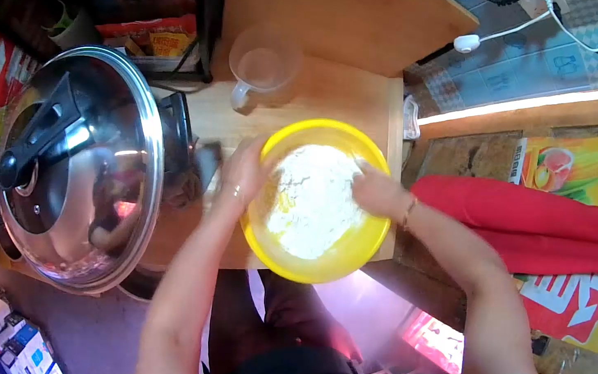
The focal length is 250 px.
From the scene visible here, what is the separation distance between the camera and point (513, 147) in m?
0.459

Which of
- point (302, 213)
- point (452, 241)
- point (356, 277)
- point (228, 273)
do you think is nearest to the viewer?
point (452, 241)

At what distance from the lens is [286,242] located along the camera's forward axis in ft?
1.763

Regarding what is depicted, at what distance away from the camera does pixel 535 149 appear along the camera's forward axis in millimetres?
380

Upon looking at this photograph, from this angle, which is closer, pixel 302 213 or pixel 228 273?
pixel 302 213

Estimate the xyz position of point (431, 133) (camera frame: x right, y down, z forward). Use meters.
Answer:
(0.454, -0.187, 0.772)

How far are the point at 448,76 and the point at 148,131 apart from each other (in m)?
0.716

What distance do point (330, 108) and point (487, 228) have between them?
0.457 meters

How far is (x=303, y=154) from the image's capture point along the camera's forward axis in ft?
1.766

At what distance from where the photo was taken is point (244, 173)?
37.0cm

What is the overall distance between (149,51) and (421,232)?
56.1cm

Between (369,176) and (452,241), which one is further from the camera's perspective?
(369,176)

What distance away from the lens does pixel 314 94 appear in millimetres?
564

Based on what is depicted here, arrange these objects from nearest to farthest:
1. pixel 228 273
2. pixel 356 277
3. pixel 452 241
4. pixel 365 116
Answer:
pixel 452 241, pixel 365 116, pixel 228 273, pixel 356 277

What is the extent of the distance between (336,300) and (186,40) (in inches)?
53.30

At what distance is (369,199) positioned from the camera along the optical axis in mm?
470

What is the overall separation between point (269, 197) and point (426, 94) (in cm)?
58.5

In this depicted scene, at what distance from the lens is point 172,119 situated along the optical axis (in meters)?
0.278

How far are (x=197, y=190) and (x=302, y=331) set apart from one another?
362 millimetres

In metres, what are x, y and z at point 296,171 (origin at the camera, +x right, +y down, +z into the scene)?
(-0.006, -0.033, 0.539)

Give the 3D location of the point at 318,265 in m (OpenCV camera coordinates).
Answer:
(0.036, 0.158, 0.489)

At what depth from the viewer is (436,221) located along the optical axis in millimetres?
336

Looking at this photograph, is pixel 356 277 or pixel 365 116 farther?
pixel 356 277
